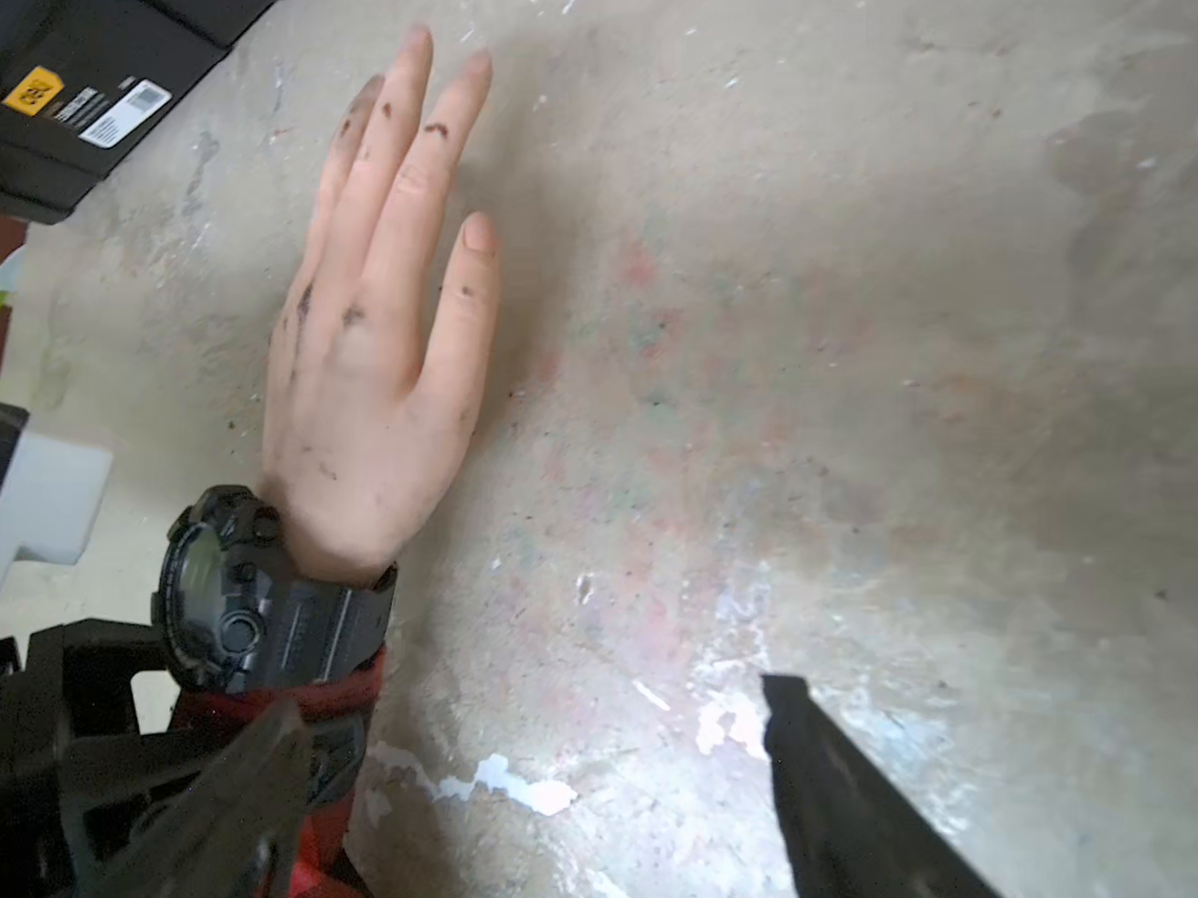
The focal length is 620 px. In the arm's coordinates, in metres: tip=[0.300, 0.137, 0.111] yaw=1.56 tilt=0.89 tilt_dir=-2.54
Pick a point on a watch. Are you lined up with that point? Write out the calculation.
Watch: at (270, 588)
Where the gripper would land if lowered vertically: (745, 647)
Offset right in the image ~ -0.107 m
Offset up in the image ~ 0.014 m
Image right, in the arm's axes = (cos(yaw), sin(yaw)) = (cos(1.56), sin(1.56)) = (0.011, 1.000)
Image up, in the arm's axes = (-sin(yaw), cos(yaw)) = (-1.000, 0.011)
Move = offset right * image right + offset up * image up = -0.107 * (0.011, 1.000) + 0.014 * (-1.000, 0.011) = (-0.015, -0.107) m
Target = tip + move = (0.300, 0.137) + (-0.015, -0.107) = (0.285, 0.030) m
Distance to move = sqrt((-0.015)**2 + (-0.107)**2) = 0.108 m
Lined up (within 0.02 m)? 0.108 >= 0.02, so no
